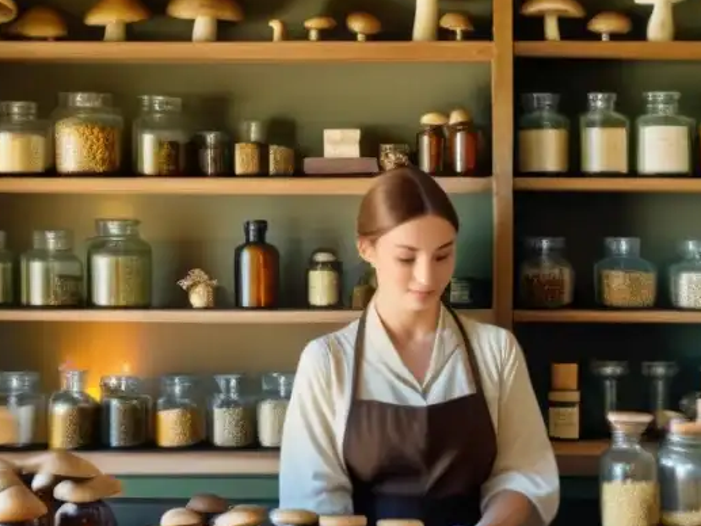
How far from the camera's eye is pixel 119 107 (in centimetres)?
385

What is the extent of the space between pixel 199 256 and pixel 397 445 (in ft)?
3.94

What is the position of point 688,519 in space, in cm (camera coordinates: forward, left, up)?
(244, -61, -46)

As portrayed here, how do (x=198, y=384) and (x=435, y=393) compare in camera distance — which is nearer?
(x=435, y=393)

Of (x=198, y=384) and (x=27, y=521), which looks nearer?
(x=27, y=521)

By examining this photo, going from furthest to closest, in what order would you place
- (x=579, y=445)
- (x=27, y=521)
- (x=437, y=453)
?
(x=579, y=445)
(x=437, y=453)
(x=27, y=521)

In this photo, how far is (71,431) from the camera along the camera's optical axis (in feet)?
11.8

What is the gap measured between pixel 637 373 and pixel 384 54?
111 cm

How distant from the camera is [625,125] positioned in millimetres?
3538

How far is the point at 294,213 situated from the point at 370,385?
3.50 feet

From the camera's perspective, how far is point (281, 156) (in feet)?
11.8

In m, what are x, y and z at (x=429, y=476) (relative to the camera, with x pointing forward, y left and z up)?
(2.81, -0.16, -0.44)

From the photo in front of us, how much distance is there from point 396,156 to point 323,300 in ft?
1.37

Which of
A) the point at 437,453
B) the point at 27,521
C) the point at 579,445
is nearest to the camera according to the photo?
the point at 27,521

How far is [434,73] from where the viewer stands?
3739 millimetres

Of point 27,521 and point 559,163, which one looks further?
point 559,163

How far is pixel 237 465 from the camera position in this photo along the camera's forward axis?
3.51 m

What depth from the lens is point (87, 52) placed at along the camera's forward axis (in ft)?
11.9

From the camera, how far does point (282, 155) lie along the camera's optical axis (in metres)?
3.61

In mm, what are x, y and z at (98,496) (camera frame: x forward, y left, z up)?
(2431, 433, -404)

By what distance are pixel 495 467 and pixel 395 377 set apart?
0.28 metres

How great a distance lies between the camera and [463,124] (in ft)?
11.6

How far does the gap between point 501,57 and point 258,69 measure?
701mm
